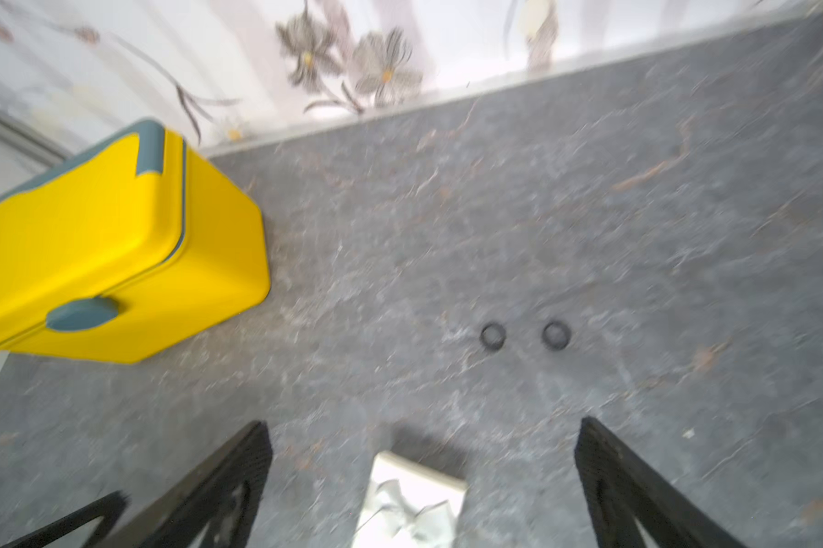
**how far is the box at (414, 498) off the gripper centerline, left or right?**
Left 0.1 in.

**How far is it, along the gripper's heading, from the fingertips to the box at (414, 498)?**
Roughly 2.9 in.

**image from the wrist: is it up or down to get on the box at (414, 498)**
Down.

